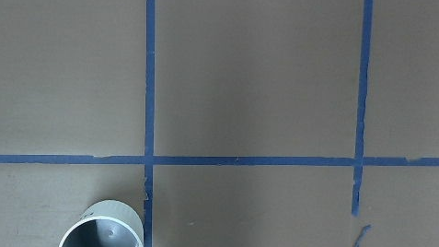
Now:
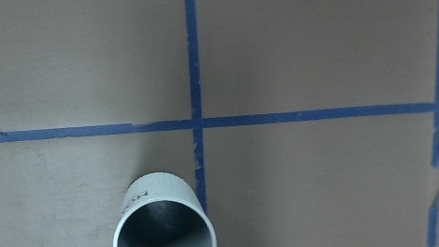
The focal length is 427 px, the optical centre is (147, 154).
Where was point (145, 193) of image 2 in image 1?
[92, 213]
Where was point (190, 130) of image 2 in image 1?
[142, 165]
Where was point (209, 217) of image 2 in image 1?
[153, 244]
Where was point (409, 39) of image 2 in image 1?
[330, 104]
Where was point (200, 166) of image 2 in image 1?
[148, 197]
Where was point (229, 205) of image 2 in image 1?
[172, 234]
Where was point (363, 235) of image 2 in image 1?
out of view
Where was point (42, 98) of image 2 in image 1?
[18, 128]
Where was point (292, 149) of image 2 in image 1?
[228, 190]
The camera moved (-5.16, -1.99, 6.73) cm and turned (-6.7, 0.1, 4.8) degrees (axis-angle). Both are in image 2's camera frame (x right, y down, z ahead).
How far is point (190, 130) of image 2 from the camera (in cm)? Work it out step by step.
Match in image 1: (142, 165)
Lens distortion: small
Without the rotation = (142, 165) rotated by (6.7, -0.1, -4.8) degrees = (140, 115)
Shift in x = 140 − 190 = -50 px
Pixels from centre = 140 − 147 = -7 px
Depth = (focal length × move right − pixels from centre × move ahead) / shift = (427 × (-5.16) − (-7) × 6.73) / (-50) = (-2203.32 − (-47.11)) / (-50) = -2156.21 / (-50) = 43.1 cm
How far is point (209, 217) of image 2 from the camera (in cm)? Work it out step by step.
Match in image 1: (153, 244)
Lens distortion: small
Without the rotation = (153, 244) rotated by (6.7, -0.1, -4.8) degrees = (157, 192)
Shift in x = 157 − 209 = -52 px
Pixels from centre = 157 − 147 = 10 px
Depth = (focal length × move right − pixels from centre × move ahead) / shift = (427 × (-5.16) − 10 × 6.73) / (-52) = (-2203.32 − 67.3) / (-52) = -2270.62 / (-52) = 43.7 cm
